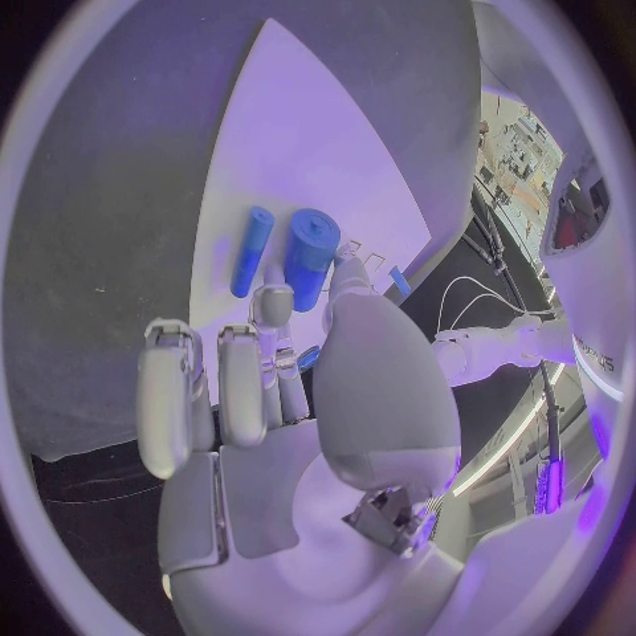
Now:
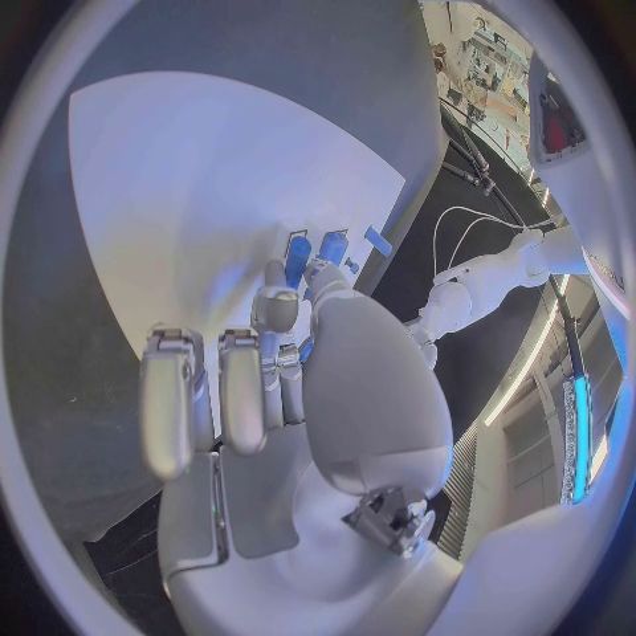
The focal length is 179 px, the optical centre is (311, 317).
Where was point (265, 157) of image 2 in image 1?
[355, 171]
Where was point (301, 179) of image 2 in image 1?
[368, 201]
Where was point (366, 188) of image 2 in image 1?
[403, 231]
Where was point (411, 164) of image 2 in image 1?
[439, 225]
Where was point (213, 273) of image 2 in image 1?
[287, 239]
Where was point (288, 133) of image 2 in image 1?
[373, 163]
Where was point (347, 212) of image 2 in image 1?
[385, 244]
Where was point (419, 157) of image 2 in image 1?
[447, 221]
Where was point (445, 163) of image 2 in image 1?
[465, 235]
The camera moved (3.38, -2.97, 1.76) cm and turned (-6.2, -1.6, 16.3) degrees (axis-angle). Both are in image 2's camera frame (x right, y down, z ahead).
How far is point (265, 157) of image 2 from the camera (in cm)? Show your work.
Match in image 1: (355, 171)
Lens distortion: too large to triangulate
Depth by eye ≈ 8.3 cm
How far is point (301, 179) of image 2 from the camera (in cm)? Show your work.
Match in image 1: (368, 201)
Lens distortion: too large to triangulate
Depth by eye ≈ 11.2 cm
